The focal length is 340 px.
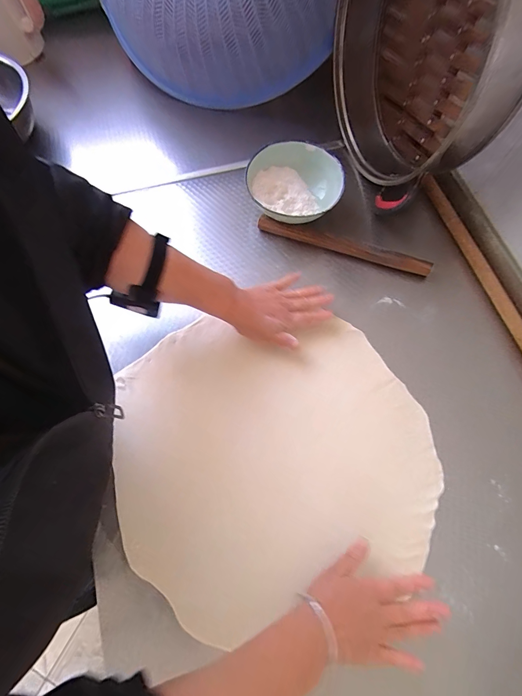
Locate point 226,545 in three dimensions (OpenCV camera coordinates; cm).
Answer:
(-4.5, 25.9, 44.5)

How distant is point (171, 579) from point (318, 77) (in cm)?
85.8

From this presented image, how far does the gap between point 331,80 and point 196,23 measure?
0.250 meters

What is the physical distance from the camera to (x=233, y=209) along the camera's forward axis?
0.602 meters

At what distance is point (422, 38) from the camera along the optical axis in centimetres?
51.4

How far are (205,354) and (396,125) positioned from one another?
1.722 ft

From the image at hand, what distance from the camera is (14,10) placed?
65.4 cm

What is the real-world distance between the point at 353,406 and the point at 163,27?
70.2cm

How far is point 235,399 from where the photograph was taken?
20.17 inches

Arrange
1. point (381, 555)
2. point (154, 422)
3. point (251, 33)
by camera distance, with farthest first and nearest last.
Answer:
point (251, 33), point (154, 422), point (381, 555)

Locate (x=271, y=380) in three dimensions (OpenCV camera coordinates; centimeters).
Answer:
(1.5, 4.9, 50.9)

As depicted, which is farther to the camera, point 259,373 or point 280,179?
point 280,179

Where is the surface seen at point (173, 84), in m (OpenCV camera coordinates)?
(-0.169, -0.507, 0.654)

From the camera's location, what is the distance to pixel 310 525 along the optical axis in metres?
0.451

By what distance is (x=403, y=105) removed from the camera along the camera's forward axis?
22.80 inches

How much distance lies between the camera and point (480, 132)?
0.421 meters

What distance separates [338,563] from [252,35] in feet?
2.559

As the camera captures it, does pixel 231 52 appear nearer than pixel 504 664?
No

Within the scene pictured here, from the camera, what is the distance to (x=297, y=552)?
43.9 cm

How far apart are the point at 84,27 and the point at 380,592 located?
1.195m

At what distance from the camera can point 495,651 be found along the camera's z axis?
466 millimetres

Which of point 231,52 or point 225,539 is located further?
point 231,52

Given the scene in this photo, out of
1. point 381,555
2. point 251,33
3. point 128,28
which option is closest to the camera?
point 381,555
